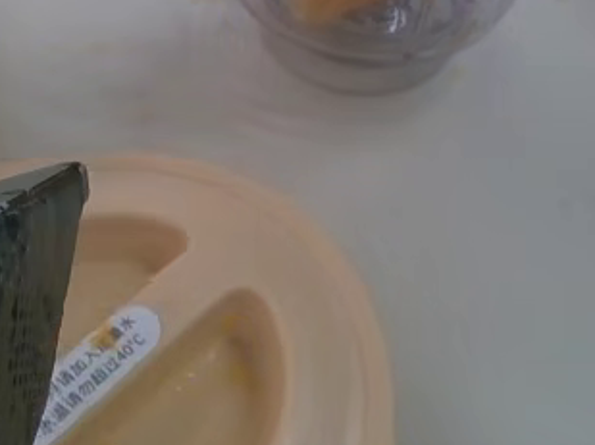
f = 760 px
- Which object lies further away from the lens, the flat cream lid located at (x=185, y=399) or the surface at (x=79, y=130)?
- Farther: the surface at (x=79, y=130)
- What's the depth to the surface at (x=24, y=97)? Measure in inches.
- It's roughly 9.1 inches from the lens.
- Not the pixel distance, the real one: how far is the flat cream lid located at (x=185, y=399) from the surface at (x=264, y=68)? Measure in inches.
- My estimate is 4.9 inches.
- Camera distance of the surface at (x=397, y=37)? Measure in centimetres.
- I'd estimate 21.9 centimetres.
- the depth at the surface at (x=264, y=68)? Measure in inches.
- Its depth is about 9.8 inches.
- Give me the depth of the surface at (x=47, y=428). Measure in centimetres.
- About 14.8 centimetres from the camera.
